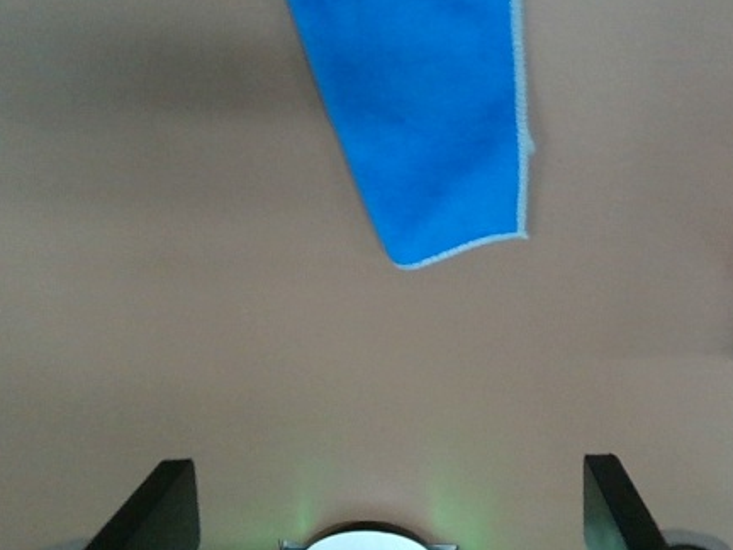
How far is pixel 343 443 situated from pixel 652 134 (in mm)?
378

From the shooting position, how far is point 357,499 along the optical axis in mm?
661

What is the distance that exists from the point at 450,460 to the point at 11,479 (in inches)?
16.33

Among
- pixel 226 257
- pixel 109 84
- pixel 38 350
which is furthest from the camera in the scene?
pixel 38 350

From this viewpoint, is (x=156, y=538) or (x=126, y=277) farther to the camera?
(x=126, y=277)

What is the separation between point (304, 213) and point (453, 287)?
12.4 centimetres

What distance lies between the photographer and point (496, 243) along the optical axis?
0.465m

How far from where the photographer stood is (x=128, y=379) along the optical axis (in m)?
0.574

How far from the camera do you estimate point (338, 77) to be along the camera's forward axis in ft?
1.292

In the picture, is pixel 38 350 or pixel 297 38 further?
pixel 38 350

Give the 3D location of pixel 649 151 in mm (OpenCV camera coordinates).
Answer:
(186, -81, 411)

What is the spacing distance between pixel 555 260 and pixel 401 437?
0.746ft

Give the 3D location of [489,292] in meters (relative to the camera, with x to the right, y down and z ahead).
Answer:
(0.093, 0.013, 0.493)

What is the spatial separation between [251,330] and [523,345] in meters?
0.215

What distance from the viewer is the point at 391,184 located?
1.419ft

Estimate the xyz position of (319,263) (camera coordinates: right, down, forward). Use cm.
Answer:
(-3.3, -0.9, 48.7)

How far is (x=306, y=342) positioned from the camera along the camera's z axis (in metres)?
0.535

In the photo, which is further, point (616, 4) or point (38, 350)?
point (38, 350)

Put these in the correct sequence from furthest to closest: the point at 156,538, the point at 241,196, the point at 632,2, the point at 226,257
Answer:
the point at 226,257 > the point at 241,196 > the point at 632,2 > the point at 156,538

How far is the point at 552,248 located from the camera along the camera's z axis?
465 millimetres

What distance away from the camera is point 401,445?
0.607 meters

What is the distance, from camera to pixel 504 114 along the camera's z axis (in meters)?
0.399
